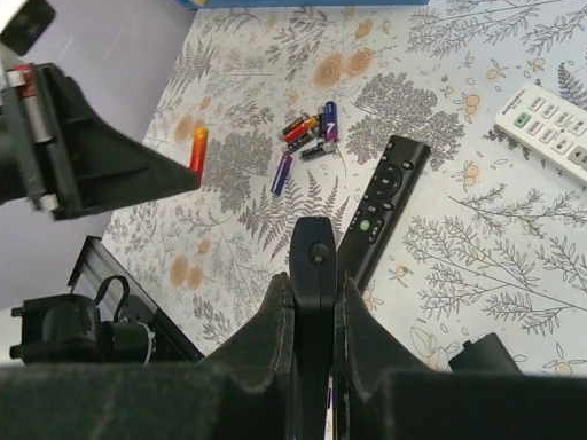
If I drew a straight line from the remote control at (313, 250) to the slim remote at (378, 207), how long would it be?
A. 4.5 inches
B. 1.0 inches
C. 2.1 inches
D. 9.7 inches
D
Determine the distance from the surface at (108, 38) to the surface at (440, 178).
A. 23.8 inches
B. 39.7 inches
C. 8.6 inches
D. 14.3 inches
A
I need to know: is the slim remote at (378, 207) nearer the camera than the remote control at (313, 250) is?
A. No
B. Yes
A
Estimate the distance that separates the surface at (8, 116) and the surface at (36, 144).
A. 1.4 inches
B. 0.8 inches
B
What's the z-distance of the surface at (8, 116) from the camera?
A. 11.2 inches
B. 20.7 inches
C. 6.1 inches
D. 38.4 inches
A
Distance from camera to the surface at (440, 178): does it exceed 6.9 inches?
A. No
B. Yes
B
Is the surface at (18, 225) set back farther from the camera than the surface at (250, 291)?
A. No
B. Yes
B
